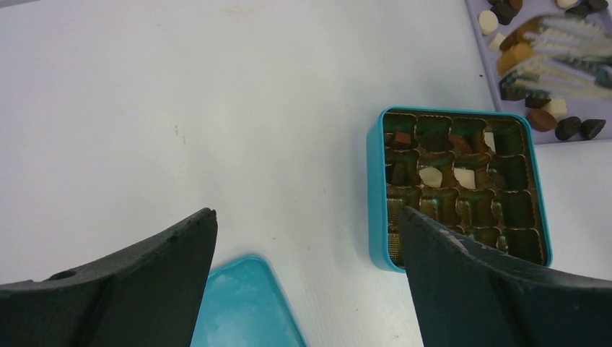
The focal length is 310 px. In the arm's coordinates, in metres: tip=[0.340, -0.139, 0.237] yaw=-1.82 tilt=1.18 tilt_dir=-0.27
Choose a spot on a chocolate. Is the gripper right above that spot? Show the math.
Chocolate: at (568, 128)
Where the gripper would land: (298, 246)
Error right in the picture: about 0.360 m
Error up in the picture: about 0.153 m
Picture right, in the arm's axes = (cos(yaw), sin(yaw)) = (cos(-1.82), sin(-1.82)) = (-0.247, -0.969)
Picture up, in the arm's axes = (-sin(yaw), cos(yaw)) = (0.969, -0.247)
Move = error right * picture right + error up * picture up = 0.360 * (-0.247, -0.969) + 0.153 * (0.969, -0.247) = (0.059, -0.387) m
Goal = tip + move = (0.340, -0.139) + (0.059, -0.387) = (0.399, -0.526) m
Length of the move = sqrt(0.059^2 + (-0.387)^2) = 0.391 m
Lined up (within 0.02 m)? 0.391 >= 0.02, so no
